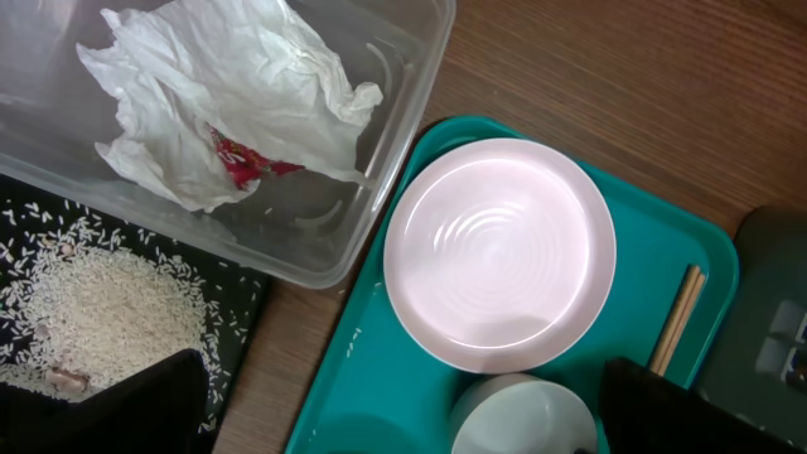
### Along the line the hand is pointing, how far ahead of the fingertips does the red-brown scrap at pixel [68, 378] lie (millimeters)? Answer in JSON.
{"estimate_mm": 158}

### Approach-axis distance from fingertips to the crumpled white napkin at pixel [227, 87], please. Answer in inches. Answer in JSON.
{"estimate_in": 8.0}

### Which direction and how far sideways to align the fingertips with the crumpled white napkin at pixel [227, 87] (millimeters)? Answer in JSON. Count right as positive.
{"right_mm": -114}

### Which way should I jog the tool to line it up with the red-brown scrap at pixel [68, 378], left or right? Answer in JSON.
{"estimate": "left"}

